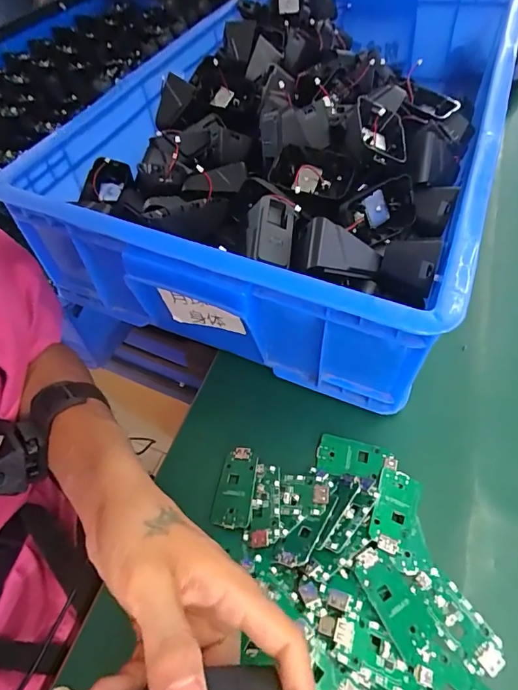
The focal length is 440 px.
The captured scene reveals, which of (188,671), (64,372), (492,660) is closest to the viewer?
(188,671)

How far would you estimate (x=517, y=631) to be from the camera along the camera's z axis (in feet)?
0.99

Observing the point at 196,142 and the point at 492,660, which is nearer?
the point at 492,660

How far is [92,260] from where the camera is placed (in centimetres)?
40.9

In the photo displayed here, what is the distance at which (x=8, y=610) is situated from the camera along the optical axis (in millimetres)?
380

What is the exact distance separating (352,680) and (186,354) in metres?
0.45

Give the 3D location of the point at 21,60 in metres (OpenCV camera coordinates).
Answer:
(-0.443, -0.530, 0.801)

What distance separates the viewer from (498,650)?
0.29m

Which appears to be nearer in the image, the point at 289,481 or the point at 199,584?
the point at 199,584

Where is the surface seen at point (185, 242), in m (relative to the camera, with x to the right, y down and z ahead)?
(-0.054, -0.076, 0.323)

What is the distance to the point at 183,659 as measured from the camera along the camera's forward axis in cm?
18.6

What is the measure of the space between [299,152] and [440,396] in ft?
0.86

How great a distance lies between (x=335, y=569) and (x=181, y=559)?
138mm

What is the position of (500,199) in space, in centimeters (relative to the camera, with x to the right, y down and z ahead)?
(29.7, -18.0, 53.7)

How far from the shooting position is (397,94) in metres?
0.41

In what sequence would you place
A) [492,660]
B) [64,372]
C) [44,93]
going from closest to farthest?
[492,660]
[64,372]
[44,93]

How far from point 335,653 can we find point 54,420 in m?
0.24

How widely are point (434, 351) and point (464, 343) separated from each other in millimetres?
42

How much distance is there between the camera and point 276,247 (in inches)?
13.18

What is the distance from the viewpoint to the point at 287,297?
311 mm

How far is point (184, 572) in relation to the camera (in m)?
0.22

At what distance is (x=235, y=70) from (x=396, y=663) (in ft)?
2.02

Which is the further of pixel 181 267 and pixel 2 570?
pixel 2 570
